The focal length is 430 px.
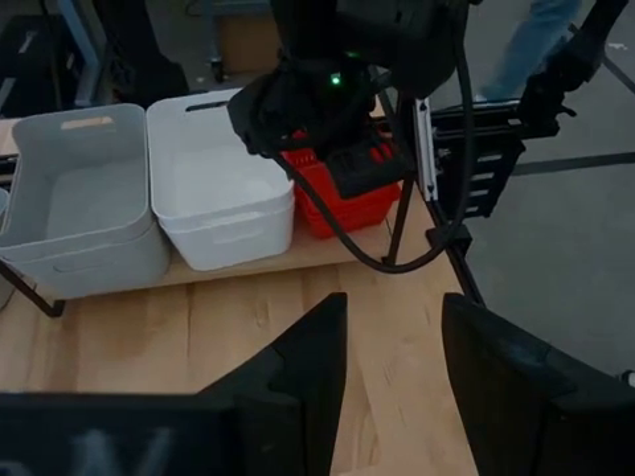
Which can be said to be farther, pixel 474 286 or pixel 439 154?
pixel 439 154

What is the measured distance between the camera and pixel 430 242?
1.875 feet

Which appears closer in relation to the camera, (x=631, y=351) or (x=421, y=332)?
(x=421, y=332)

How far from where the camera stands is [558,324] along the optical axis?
1372 millimetres

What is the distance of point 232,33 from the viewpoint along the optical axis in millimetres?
2151

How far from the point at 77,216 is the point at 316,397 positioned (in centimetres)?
54.4

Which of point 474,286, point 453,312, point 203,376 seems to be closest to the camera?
point 453,312

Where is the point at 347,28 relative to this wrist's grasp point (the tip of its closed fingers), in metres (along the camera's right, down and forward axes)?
(-0.003, -0.148, 0.154)

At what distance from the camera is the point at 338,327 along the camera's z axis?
0.278 feet

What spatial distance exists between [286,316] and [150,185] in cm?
20.6

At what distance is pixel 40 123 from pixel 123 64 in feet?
0.395

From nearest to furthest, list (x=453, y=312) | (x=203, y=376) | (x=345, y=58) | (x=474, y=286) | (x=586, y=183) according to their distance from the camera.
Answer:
(x=453, y=312)
(x=345, y=58)
(x=203, y=376)
(x=474, y=286)
(x=586, y=183)

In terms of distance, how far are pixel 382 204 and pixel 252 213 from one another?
157 millimetres

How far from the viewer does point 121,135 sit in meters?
0.560

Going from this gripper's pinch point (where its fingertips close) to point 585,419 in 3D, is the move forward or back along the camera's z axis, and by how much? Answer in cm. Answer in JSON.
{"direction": "back", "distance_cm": 5.8}

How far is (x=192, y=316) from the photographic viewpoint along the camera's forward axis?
0.517m

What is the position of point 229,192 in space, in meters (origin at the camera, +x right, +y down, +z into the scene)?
(-0.105, -0.055, 0.536)

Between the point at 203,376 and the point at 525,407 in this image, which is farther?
the point at 203,376

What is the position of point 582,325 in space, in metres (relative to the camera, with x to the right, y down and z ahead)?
(0.904, 0.300, 1.365)

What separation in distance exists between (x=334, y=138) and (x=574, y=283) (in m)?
1.490

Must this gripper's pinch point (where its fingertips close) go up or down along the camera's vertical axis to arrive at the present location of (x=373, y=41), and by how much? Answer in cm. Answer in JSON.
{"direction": "up", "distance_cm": 13.7}

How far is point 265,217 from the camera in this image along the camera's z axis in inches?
16.93

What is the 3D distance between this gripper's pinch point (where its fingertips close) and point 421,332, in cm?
41.1

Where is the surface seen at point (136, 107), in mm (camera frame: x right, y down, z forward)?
(-212, -154, 532)

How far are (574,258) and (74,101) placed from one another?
2.333m

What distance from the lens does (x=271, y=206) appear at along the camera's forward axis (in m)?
0.428

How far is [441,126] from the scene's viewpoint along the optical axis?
2.257 feet
